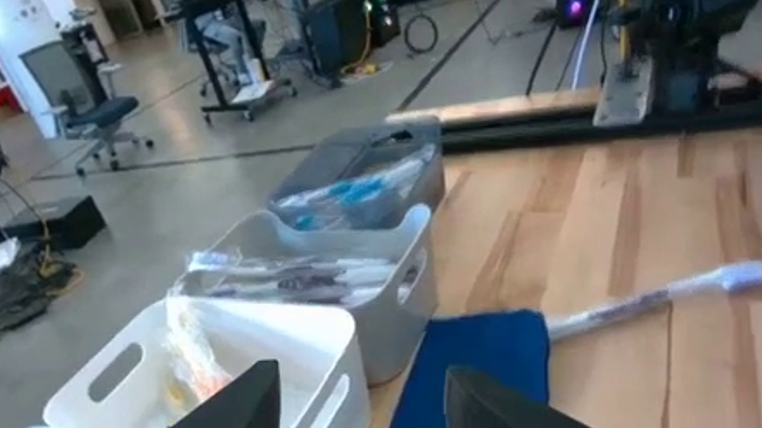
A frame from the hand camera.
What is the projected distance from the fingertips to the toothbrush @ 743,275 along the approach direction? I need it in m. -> 0.269
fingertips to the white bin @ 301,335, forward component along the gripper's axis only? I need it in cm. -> 26.2
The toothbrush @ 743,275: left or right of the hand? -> right
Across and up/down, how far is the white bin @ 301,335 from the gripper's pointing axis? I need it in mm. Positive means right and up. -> -19, -110
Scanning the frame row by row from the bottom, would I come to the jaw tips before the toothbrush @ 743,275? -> yes
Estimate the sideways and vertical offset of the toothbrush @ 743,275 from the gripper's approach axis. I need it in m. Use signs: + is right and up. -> 0.288, -0.067
